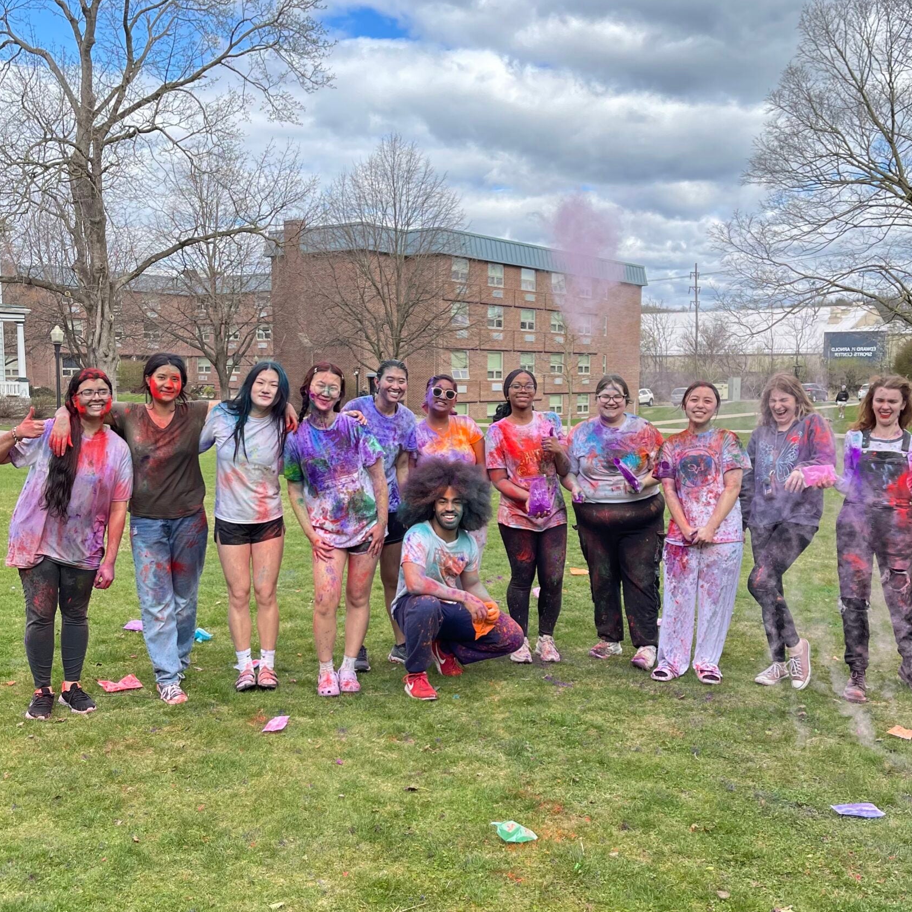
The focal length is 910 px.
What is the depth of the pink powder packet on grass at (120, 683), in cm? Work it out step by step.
Opposite edges: (100, 687), (140, 680)
Physical size ≈ 24.0 cm
Size in pixels = √((140 - 100)² + (687 - 680)²) = 41 px
Distance from the camera = focal length · physical size / size in pixels = 910 · 24.0 / 41 = 532.7 cm
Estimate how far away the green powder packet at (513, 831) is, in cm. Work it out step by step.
Opposite edges: (490, 824), (536, 839)
Physical size ≈ 19.0 cm
Size in pixels = √((536 - 490)² + (839 - 824)²) = 48 px
Distance from the camera = focal length · physical size / size in pixels = 910 · 19.0 / 48 = 360.2 cm
